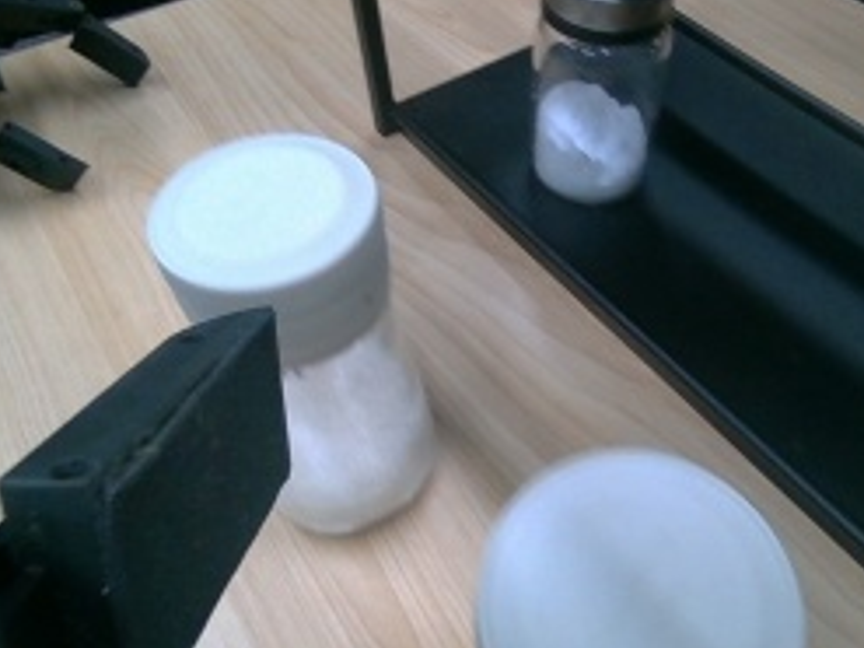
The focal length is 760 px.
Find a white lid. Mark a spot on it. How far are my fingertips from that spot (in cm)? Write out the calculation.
Where the fingertips would meet: pixel (590, 332), depth: about 11.2 cm
White lid: pixel (638, 586), depth: about 12.2 cm
Forward = object depth - fingertip depth = 12.2 - 11.2 = 1.0 cm
Right of the fingertips: about 0.9 cm
Down from the fingertips: about 4.2 cm
Total distance = sqrt(forward^2 + right^2 + down^2) = sqrt(1.0^2 + 0.9^2 + 4.2^2) = 4.4 cm
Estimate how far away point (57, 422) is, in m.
0.286
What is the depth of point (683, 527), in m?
0.129
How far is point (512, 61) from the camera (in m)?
0.427
